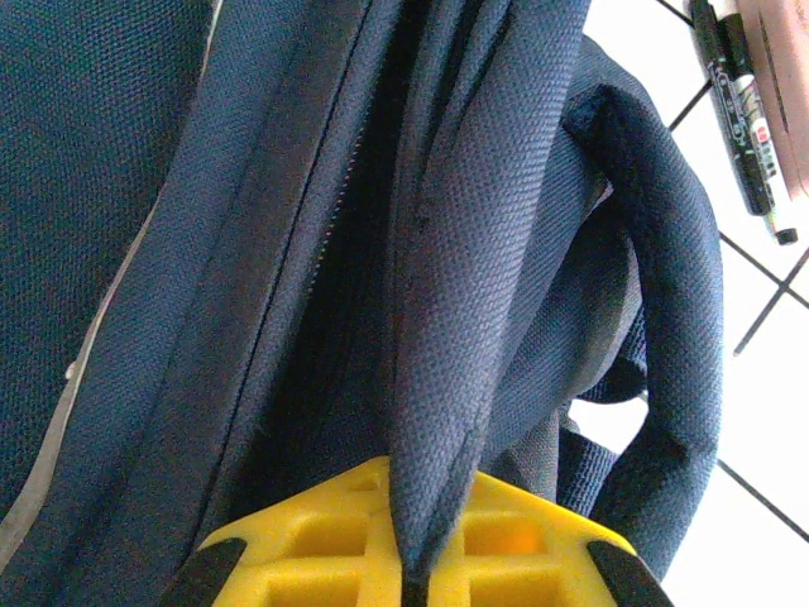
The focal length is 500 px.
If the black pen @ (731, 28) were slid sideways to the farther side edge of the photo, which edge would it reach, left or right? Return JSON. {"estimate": "left"}
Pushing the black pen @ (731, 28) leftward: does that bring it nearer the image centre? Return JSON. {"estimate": "yes"}
